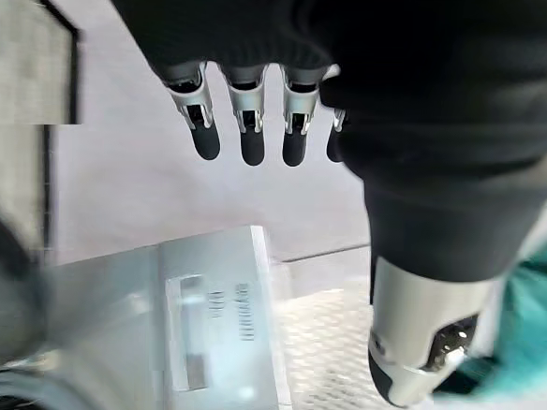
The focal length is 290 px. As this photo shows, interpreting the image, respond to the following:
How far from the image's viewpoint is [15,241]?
22.4cm

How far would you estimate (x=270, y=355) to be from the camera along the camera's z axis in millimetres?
341

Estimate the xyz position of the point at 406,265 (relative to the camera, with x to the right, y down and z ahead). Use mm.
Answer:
(29, 13, 61)

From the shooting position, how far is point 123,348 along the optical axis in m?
0.360

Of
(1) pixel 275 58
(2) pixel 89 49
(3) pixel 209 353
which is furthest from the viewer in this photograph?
(2) pixel 89 49

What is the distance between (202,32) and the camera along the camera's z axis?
0.208 feet

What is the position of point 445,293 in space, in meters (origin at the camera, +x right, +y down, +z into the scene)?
(0.037, 0.019, 0.059)

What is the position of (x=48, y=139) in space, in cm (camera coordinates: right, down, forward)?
(-70.9, -20.3, 97.6)

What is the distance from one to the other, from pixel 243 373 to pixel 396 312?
0.329 m

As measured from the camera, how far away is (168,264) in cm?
38.3

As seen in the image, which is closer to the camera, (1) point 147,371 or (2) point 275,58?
(2) point 275,58

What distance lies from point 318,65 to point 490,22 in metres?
0.033

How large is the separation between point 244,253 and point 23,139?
0.883 meters

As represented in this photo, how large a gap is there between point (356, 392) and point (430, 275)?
1.299 ft

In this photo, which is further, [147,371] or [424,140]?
[147,371]

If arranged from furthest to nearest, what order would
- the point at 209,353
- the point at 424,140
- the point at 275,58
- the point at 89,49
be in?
the point at 89,49 > the point at 209,353 > the point at 275,58 > the point at 424,140

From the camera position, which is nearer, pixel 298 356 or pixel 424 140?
pixel 424 140

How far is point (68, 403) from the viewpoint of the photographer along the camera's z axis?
1.213ft

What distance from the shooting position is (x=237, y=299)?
0.363 m

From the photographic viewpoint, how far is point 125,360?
0.355m

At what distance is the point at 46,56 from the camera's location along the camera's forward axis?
1.036m

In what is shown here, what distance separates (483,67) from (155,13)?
60 millimetres

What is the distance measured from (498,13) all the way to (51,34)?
1.399 metres
